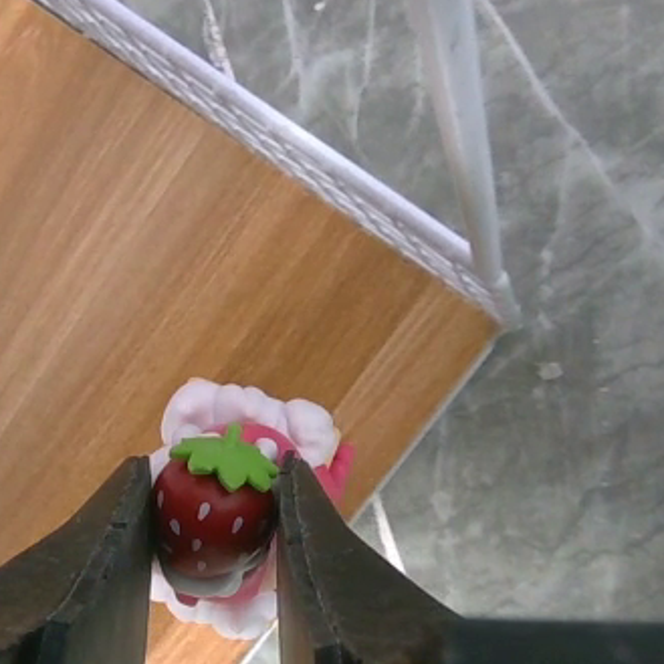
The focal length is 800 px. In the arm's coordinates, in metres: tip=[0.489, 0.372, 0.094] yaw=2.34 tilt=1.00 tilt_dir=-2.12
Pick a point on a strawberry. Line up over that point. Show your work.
Strawberry: at (216, 507)
Where the gripper would land: (214, 479)
Gap right in the picture ≈ 0.007 m
Gap up in the picture ≈ -0.004 m
Picture right, in the arm's axes = (cos(yaw), sin(yaw)) = (cos(2.34), sin(2.34)) = (-0.696, 0.718)
Picture up, in the arm's axes = (-sin(yaw), cos(yaw)) = (-0.718, -0.696)
Move = gap right × picture right + gap up × picture up = 0.007 × (-0.696, 0.718) + (-0.004) × (-0.718, -0.696) = (-0.002, 0.008) m
New position = tip + move = (0.489, 0.372) + (-0.002, 0.008) = (0.487, 0.380) m
Length of the move = √((-0.002)² + 0.008²) = 0.008 m
Lined up already (within 0.02 m)? 0.008 < 0.02, so yes
